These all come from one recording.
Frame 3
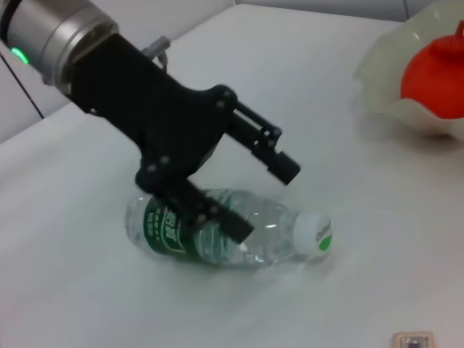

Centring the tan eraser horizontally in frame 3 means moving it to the left.
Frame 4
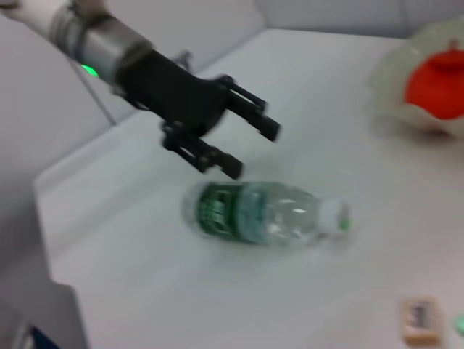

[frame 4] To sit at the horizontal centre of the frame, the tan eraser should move left.
